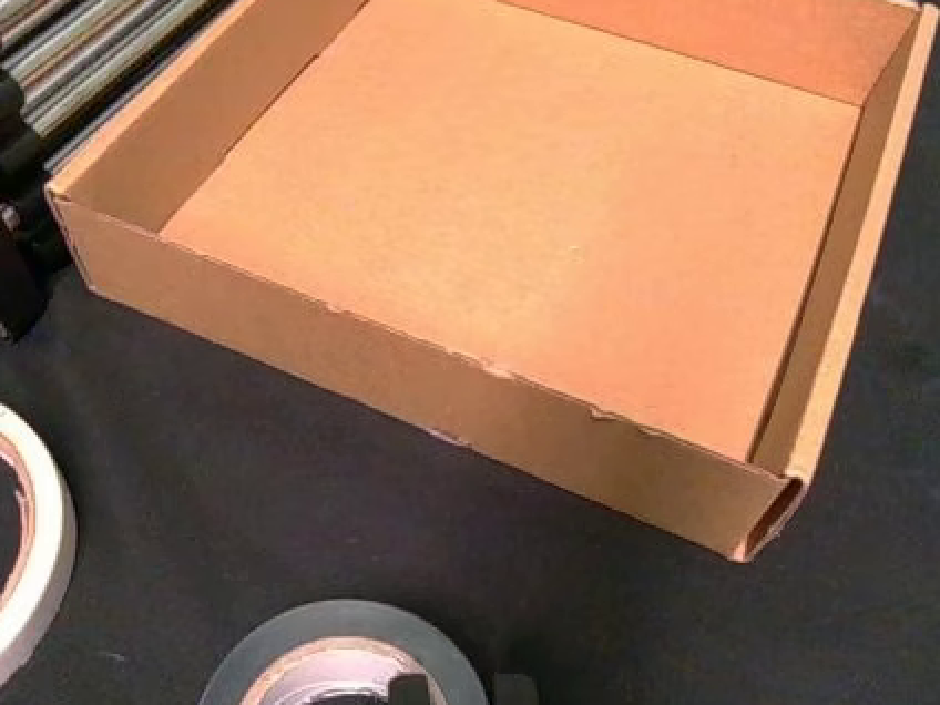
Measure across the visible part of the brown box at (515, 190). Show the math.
Actual size ≈ 20.1 cm
Endpoints: (150, 85), (865, 292)
Size in pixels = √((865 - 150)² + (292 - 85)²) = 744 px
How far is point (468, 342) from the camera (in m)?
0.247
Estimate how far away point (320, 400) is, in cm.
23.6
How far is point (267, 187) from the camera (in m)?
0.282
